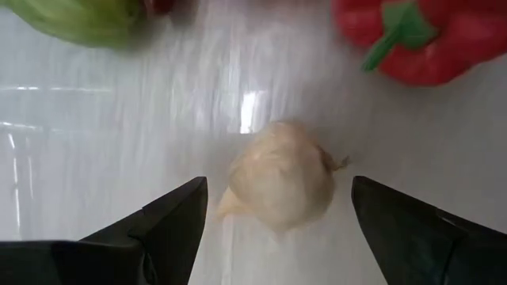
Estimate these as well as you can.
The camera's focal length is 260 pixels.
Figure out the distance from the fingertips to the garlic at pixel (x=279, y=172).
0.8 cm
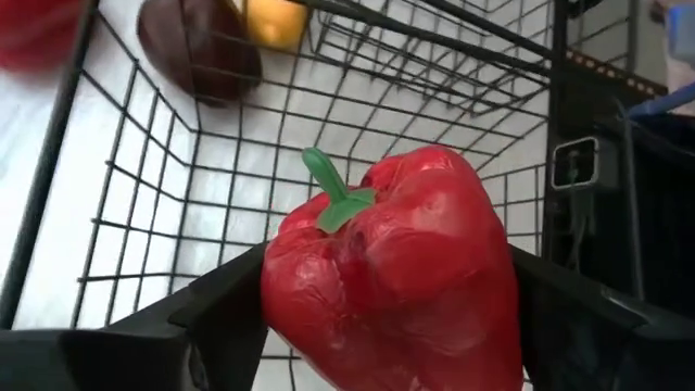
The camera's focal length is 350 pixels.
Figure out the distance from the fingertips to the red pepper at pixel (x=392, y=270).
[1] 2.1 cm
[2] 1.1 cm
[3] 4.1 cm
3
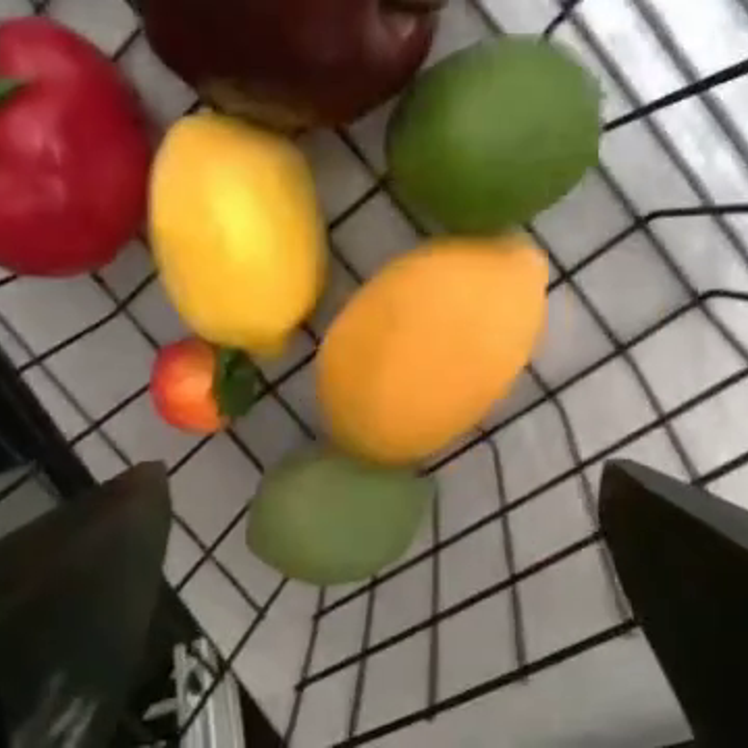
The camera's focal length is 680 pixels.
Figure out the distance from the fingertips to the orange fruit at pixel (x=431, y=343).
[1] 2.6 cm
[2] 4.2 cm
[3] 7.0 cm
3
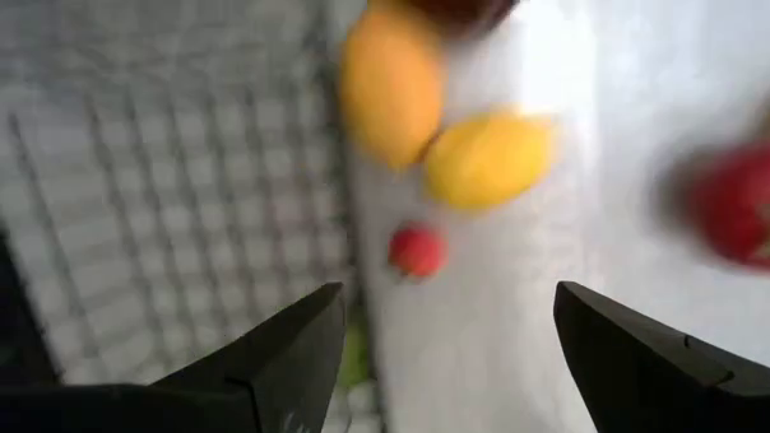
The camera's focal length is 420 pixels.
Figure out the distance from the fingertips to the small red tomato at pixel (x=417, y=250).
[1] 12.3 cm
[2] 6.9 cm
1
